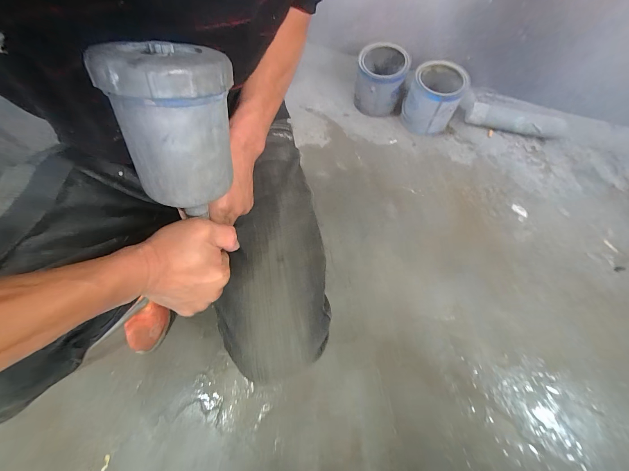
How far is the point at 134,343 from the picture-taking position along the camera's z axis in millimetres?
628

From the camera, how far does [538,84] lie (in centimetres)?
83.5

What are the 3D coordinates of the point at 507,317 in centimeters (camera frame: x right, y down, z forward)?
(47.9, 20.3, 67.1)

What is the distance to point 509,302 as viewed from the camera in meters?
0.685

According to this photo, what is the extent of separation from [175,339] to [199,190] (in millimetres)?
570

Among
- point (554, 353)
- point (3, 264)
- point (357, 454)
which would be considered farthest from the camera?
point (554, 353)

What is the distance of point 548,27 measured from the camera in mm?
717

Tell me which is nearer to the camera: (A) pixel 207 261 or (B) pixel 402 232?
(A) pixel 207 261

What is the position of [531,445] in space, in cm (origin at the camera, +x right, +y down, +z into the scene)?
(46.2, 44.9, 57.5)

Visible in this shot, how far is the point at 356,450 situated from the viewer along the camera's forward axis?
0.572 meters

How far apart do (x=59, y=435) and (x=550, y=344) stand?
44.46 inches

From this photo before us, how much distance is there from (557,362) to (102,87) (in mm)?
939

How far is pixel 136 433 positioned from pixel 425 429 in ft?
2.066

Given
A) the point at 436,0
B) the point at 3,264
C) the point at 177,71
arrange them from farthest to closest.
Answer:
1. the point at 436,0
2. the point at 3,264
3. the point at 177,71

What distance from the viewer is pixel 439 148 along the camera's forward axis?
0.878m

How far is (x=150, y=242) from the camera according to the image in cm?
26.6

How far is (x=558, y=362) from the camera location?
2.094ft

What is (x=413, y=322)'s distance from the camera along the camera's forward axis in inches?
26.20

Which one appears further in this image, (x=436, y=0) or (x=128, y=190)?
(x=436, y=0)

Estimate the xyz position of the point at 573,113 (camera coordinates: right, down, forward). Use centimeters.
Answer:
(82.4, -38.7, 85.8)

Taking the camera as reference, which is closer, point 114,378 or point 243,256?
point 243,256

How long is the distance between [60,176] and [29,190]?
34 millimetres

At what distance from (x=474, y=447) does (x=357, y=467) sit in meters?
0.257
